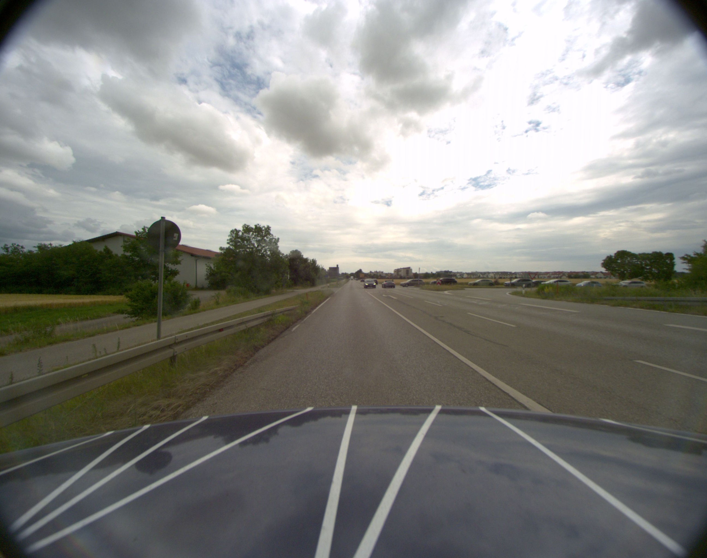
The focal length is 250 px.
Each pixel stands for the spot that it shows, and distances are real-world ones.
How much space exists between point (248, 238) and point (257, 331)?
23.4 meters

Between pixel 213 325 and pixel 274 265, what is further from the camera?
pixel 274 265

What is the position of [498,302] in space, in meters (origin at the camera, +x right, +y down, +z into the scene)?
(8.81, 1.23, 15.23)

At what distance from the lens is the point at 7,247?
175ft

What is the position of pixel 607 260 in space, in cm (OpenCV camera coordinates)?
(5715, -483, 5613)

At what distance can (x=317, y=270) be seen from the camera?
258 feet

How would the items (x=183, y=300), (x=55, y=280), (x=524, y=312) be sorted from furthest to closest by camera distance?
1. (x=55, y=280)
2. (x=183, y=300)
3. (x=524, y=312)

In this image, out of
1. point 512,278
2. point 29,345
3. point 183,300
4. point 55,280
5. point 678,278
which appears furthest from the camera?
point 512,278

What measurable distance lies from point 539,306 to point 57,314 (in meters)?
29.0

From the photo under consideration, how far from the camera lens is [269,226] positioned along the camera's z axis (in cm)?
3060

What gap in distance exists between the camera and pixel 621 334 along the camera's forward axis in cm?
655

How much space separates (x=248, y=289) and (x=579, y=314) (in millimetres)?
25499

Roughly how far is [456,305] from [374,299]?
7.38 m

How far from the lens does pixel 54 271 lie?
101ft

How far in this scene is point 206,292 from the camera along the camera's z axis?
36.2m

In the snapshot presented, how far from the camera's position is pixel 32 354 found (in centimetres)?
660

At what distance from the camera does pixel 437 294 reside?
22.8 m

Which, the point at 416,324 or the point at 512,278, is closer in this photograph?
the point at 416,324

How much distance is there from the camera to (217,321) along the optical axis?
1114cm

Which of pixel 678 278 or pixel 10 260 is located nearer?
pixel 678 278

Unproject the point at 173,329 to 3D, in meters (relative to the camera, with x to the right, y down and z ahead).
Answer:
(-7.05, 1.85, 9.66)

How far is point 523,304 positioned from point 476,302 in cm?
238

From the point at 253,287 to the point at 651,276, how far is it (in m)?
82.4
